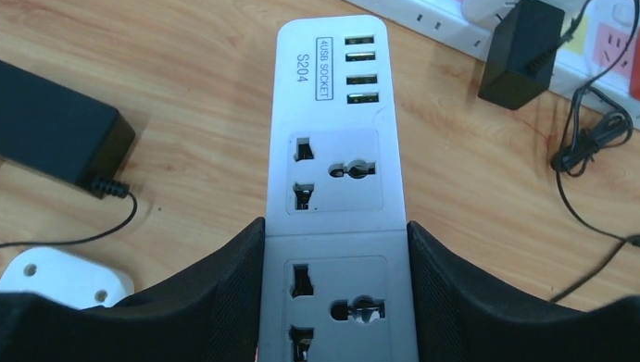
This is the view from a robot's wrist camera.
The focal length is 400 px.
The estimated depth of the point at [612, 154] from the camera is 27.0 cm.
The distance from the camera to the point at [545, 190] is 25.7 cm.
From where the picture was taken, the point at [591, 133] is about 25.7 cm away.
The point at [284, 133] appears at a camera distance of 15.3 cm.
In the real scene, the point at [612, 154] and the point at [277, 179] are separated by 25.6 cm, point to point.
